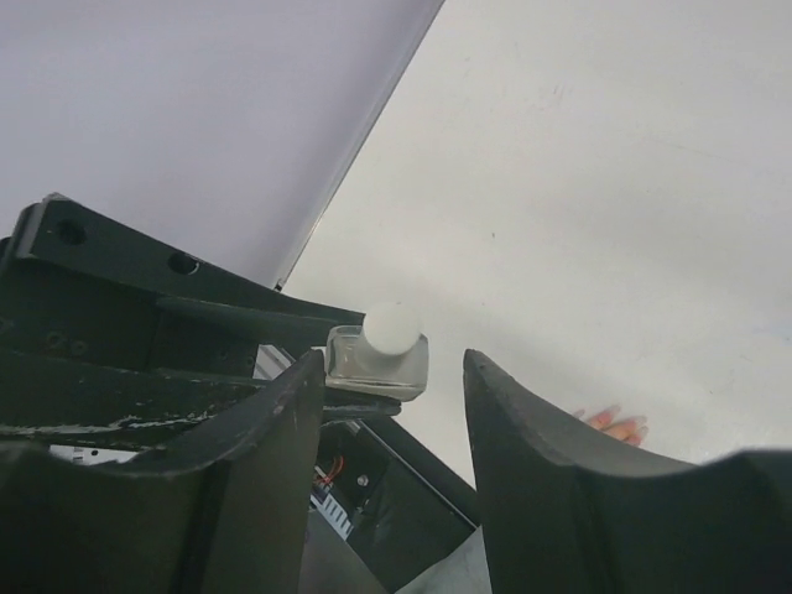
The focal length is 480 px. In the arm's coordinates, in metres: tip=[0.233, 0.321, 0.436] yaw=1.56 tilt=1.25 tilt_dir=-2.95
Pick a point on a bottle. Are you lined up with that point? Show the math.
Bottle: at (380, 355)
Going straight down, the gripper lands at: (395, 361)
Offset right in the picture ≈ -0.004 m
Offset up in the picture ≈ 0.002 m
Picture right, in the arm's axes = (cos(yaw), sin(yaw)) = (cos(1.56), sin(1.56)) = (0.011, 1.000)
Picture up, in the arm's axes = (-sin(yaw), cos(yaw)) = (-1.000, 0.011)
Move = offset right · picture right + offset up · picture up = -0.004 · (0.011, 1.000) + 0.002 · (-1.000, 0.011) = (-0.002, -0.004) m
Goal = tip + move = (0.233, 0.321) + (-0.002, -0.004) = (0.231, 0.317) m
Length of the move = √((-0.002)² + (-0.004)²) = 0.004 m
Lined up (within 0.02 m)? 0.004 < 0.02, so yes
